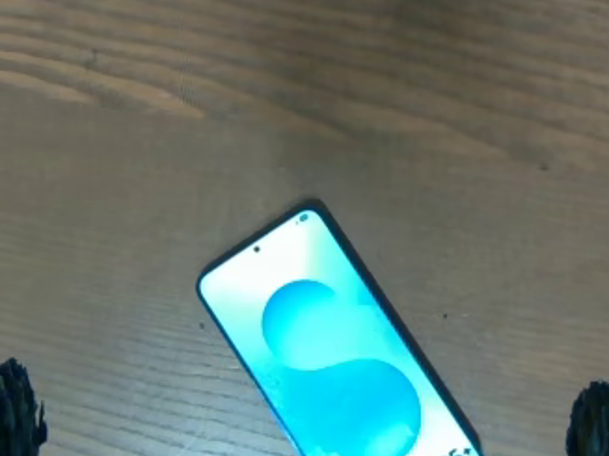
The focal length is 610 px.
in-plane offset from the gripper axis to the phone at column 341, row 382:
right: 2 cm, then down: 14 cm
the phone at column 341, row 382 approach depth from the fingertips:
16 cm
